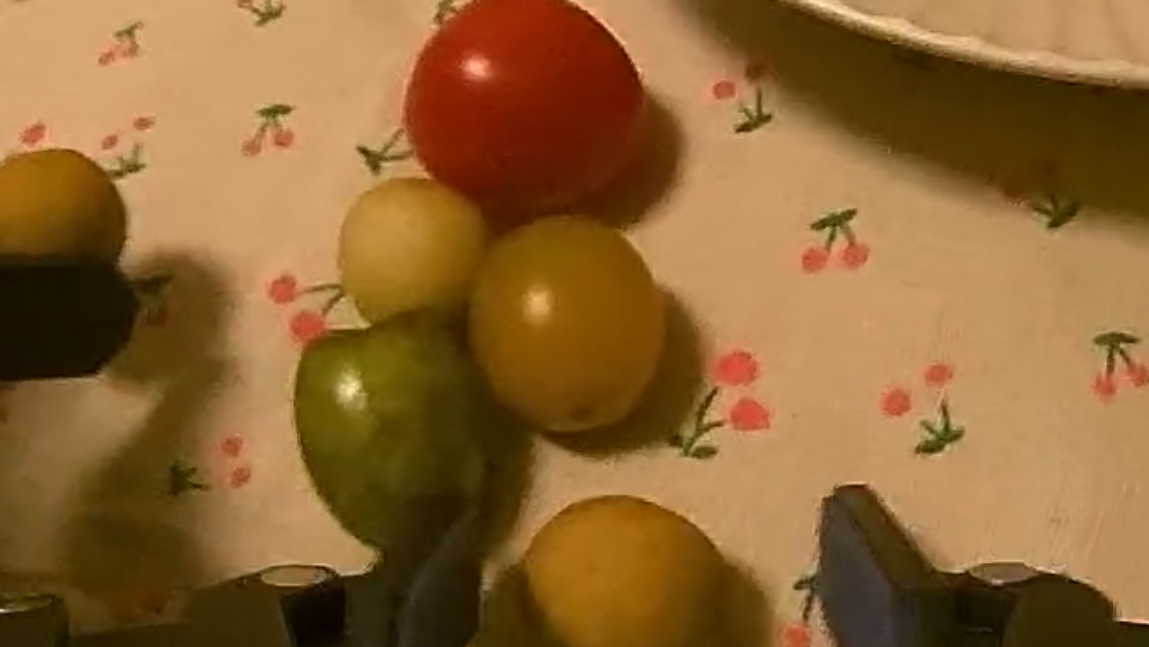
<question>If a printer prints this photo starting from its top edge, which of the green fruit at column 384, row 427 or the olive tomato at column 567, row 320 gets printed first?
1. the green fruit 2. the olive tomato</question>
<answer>2. the olive tomato</answer>
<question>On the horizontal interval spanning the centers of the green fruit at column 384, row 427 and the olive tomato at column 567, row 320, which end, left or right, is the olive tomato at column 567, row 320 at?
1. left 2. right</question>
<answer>2. right</answer>
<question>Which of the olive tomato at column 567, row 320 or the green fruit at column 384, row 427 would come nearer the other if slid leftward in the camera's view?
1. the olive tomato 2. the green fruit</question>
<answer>1. the olive tomato</answer>
